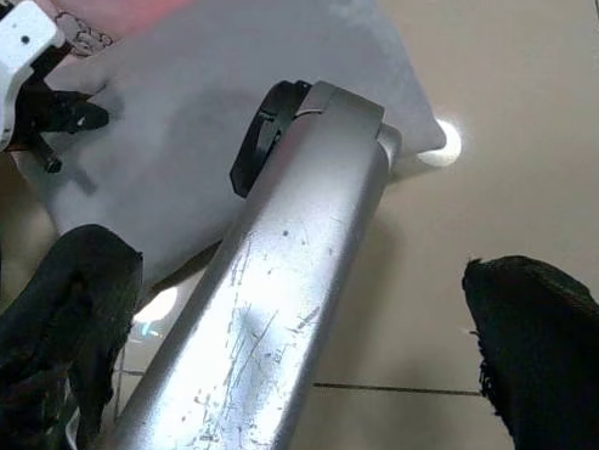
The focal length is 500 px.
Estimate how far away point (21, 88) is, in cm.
38.9
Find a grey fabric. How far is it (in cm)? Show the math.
Pixel: (297, 15)
Edge pixels: (41, 197), (386, 19)
Size in the image = sqrt((386 - 41)^2 + (197 - 19)^2) = 388 px
Actual size ≈ 39.9 cm
Depth = focal length * actual size / size in the image = 500 * 39.9 / 388 = 51.4 cm
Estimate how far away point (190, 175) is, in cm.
46.5
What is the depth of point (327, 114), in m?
0.24
